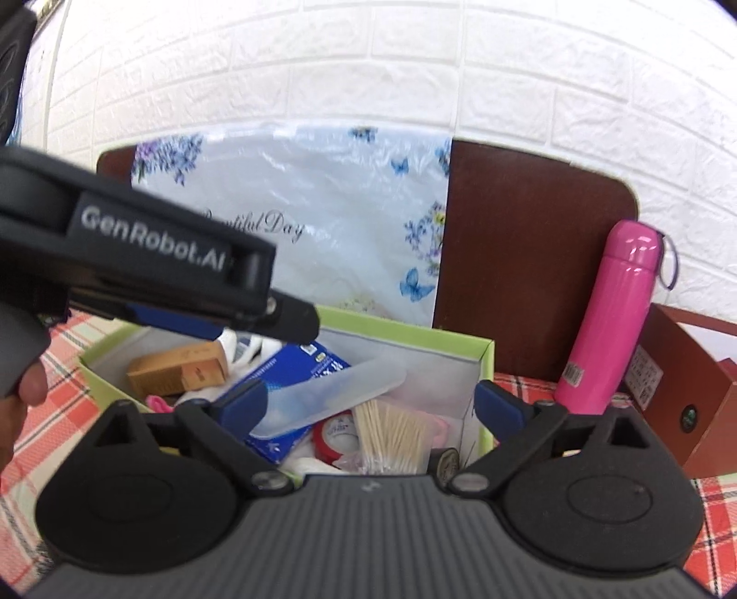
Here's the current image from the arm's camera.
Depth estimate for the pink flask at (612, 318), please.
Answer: 25.8 centimeters
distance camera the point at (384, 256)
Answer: 36.9 centimeters
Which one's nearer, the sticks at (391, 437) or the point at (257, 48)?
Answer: the sticks at (391, 437)
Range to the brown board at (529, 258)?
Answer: 32.4 centimeters
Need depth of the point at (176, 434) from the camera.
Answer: 7.6 centimeters
